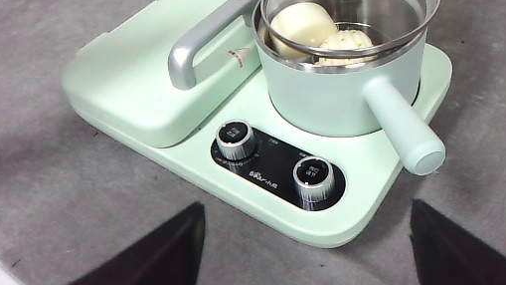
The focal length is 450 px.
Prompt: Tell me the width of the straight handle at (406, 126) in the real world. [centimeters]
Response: About 2.8cm.

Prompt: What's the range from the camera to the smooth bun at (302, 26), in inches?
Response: About 16.3in.

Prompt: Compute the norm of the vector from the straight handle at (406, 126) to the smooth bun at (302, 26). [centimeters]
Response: About 14.7cm.

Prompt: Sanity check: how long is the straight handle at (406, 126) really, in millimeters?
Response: About 88mm.

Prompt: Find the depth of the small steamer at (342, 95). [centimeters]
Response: About 36.8cm.

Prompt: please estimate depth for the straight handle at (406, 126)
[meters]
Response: About 0.325m.

